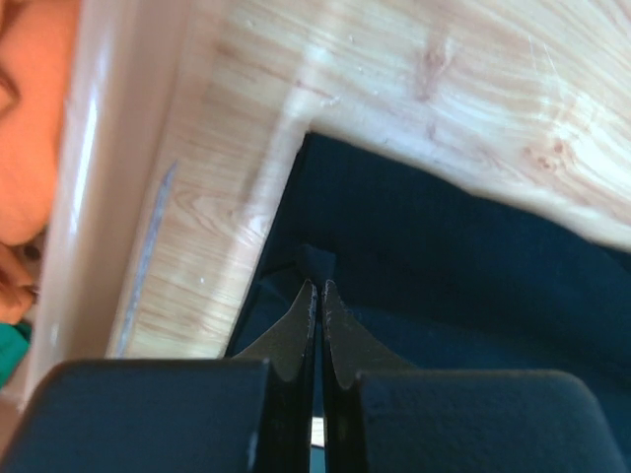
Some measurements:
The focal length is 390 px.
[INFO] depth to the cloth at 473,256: 245 millimetres
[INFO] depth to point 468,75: 201 millimetres
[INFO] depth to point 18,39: 131 millimetres
